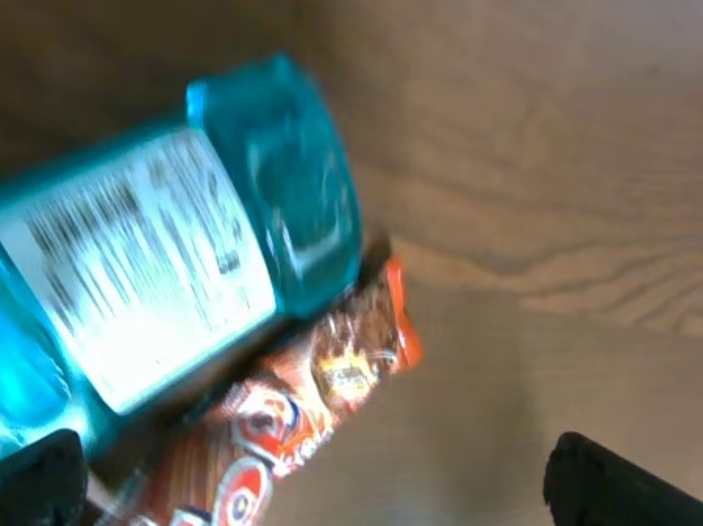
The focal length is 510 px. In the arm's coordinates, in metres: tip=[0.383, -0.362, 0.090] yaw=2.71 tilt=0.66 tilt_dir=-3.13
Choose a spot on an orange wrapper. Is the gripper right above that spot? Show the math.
Orange wrapper: at (186, 517)
Going straight down, the gripper lands at: (188, 367)
Error right in the picture ≈ -0.002 m
Error up in the picture ≈ -0.048 m
Picture right, in the arm's axes = (cos(yaw), sin(yaw)) = (cos(2.71), sin(2.71)) = (-0.908, 0.418)
Picture up, in the arm's axes = (-sin(yaw), cos(yaw)) = (-0.418, -0.908)
Move = error right * picture right + error up * picture up = -0.002 * (-0.908, 0.418) + (-0.048) * (-0.418, -0.908) = (0.022, 0.043) m
New position = tip + move = (0.383, -0.362) + (0.022, 0.043) = (0.405, -0.319) m
Distance to move = sqrt(0.022^2 + 0.043^2) = 0.048 m
Lined up (within 0.02 m)? 0.048 >= 0.02, so no
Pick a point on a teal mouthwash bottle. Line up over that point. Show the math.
Teal mouthwash bottle: at (19, 306)
Going straight down, the gripper lands at: (188, 367)
Error right in the picture ≈ -0.040 m
Error up in the picture ≈ 0.023 m
Picture right, in the arm's axes = (cos(yaw), sin(yaw)) = (cos(2.71), sin(2.71)) = (-0.908, 0.418)
Picture up, in the arm's axes = (-sin(yaw), cos(yaw)) = (-0.418, -0.908)
Move = error right * picture right + error up * picture up = -0.040 * (-0.908, 0.418) + 0.023 * (-0.418, -0.908) = (0.027, -0.038) m
New position = tip + move = (0.383, -0.362) + (0.027, -0.038) = (0.410, -0.400) m
Distance to move = sqrt(0.027^2 + (-0.038)^2) = 0.047 m
Lined up to begin with (within 0.02 m)? 0.047 >= 0.02, so no
